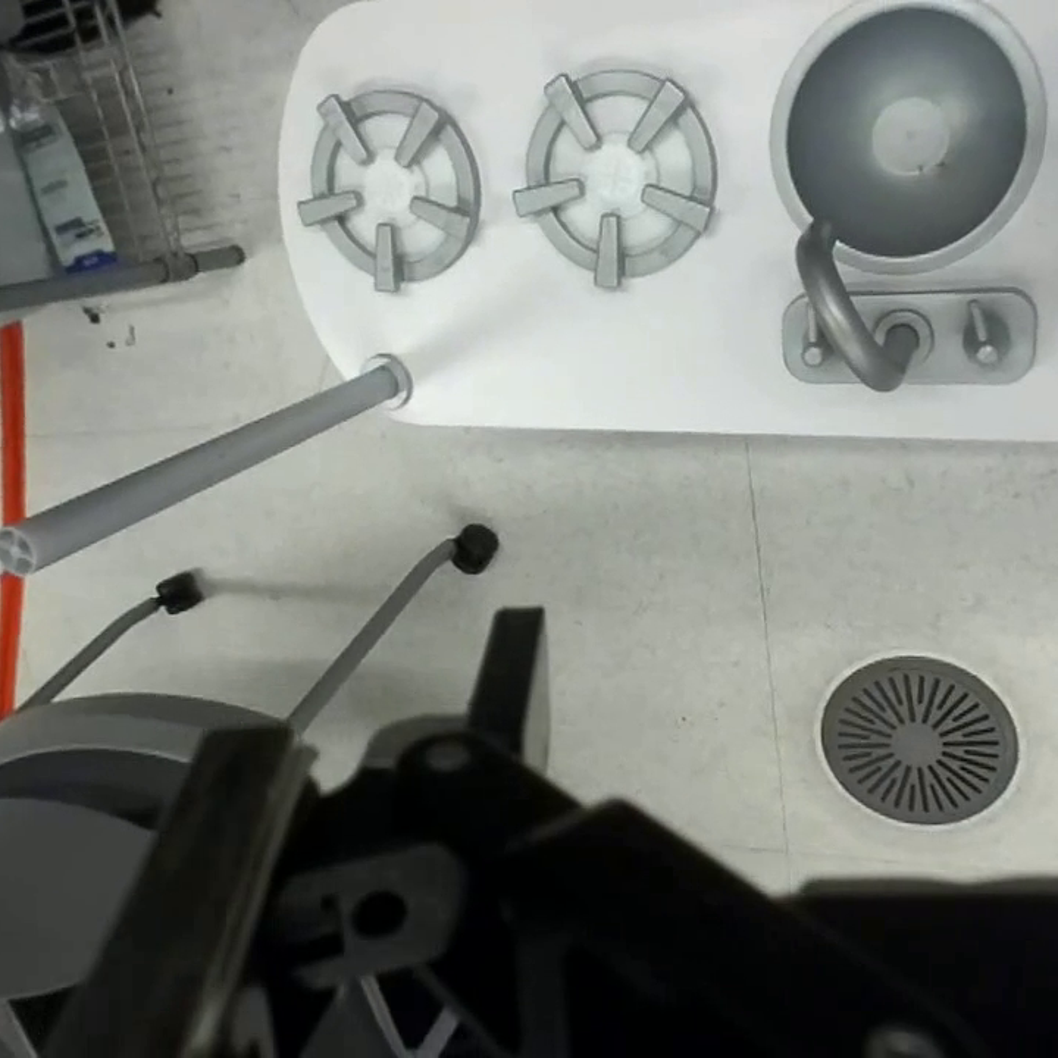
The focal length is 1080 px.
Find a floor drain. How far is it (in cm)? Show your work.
Pixel: (919, 739)
Edge pixels: (819, 730), (1016, 750)
Size in pixels = sqrt((1016 - 819)**2 + (750 - 730)**2) = 198 px
True size ~ 23.2 cm
Depth = focal length * true size / size in pixels = 1080 * 23.2 / 198 = 126.5 cm
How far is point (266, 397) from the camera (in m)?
1.42
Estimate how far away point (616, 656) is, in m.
1.41
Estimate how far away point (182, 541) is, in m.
1.56
